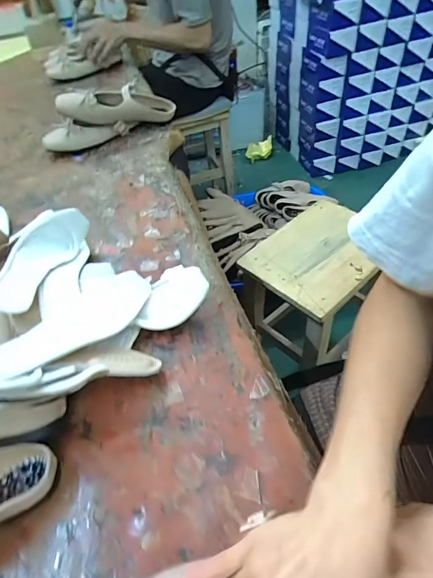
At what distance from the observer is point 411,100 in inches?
68.25

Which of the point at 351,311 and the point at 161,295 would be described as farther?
the point at 351,311

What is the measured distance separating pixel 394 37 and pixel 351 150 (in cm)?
47.9

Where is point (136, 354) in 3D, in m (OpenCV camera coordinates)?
(-0.096, 0.079, 0.438)

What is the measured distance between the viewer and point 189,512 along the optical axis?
34.0 centimetres

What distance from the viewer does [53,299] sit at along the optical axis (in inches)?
17.93

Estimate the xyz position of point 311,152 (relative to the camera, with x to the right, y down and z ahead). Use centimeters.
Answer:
(49.8, -71.9, 191.8)

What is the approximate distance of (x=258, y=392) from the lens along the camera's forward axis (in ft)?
1.331

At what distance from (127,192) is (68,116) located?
0.249 metres

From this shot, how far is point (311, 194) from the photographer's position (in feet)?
4.812

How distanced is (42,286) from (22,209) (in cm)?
29.6

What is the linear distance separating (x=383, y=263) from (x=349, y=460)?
0.158 metres

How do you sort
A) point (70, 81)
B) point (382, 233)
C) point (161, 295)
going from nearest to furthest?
point (382, 233)
point (161, 295)
point (70, 81)

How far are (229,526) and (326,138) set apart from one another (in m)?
1.796

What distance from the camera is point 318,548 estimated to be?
235 mm

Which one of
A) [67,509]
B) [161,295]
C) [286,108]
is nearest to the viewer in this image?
[67,509]

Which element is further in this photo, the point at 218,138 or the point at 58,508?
the point at 218,138

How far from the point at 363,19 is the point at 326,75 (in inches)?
8.67

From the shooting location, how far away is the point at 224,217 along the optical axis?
1.377 m

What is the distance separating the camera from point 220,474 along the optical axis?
1.180 feet

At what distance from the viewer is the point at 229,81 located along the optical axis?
4.374 feet

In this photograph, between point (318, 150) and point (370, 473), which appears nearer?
point (370, 473)

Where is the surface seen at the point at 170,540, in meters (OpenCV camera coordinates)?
(-0.041, 0.224, 0.325)
